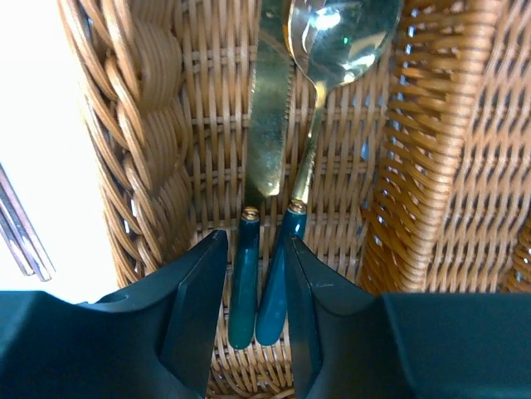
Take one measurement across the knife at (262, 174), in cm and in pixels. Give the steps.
Real size ≈ 1.6 cm
Opposite edges: (245, 173), (281, 176)
Apparent size = √((281 - 245)² + (176 - 173)²) = 36 px
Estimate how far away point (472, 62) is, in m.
0.086
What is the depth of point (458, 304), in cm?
3.3
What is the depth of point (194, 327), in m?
0.086
